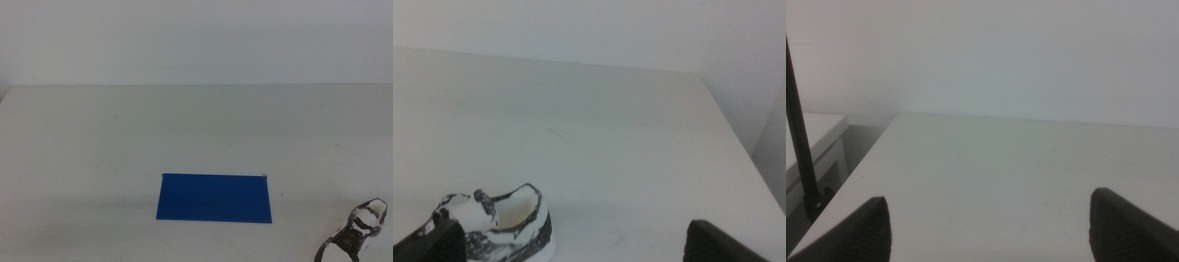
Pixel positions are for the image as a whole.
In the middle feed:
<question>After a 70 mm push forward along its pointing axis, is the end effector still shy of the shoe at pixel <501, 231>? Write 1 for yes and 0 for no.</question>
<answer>1</answer>
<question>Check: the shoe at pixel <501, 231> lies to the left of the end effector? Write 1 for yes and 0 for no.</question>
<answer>1</answer>
